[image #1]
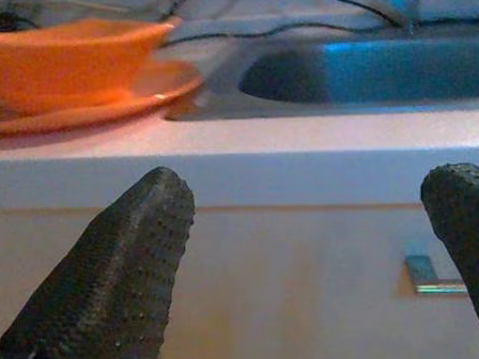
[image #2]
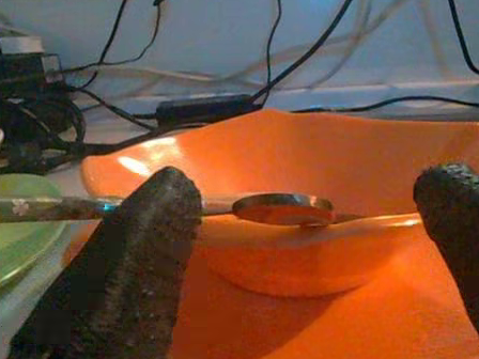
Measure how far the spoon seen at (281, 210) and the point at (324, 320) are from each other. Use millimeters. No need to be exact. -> Approximately 62 mm
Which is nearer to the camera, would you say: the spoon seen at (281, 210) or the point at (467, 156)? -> The spoon seen at (281, 210)
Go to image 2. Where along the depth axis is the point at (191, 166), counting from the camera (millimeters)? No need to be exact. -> Approximately 254 mm
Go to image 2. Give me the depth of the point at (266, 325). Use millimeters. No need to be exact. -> Approximately 165 mm
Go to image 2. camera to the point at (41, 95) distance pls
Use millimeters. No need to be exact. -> Approximately 535 mm
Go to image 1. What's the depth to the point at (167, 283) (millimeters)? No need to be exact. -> Approximately 89 mm
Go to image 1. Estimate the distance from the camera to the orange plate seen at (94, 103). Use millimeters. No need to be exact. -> Approximately 342 mm
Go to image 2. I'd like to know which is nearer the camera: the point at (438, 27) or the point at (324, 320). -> The point at (324, 320)
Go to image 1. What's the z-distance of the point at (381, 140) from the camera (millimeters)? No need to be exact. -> Approximately 247 mm
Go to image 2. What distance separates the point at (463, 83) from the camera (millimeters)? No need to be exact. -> Approximately 562 mm
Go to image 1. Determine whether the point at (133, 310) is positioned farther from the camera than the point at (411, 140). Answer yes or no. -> No
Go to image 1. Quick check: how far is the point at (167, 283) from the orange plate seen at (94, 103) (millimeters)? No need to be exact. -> Approximately 281 mm
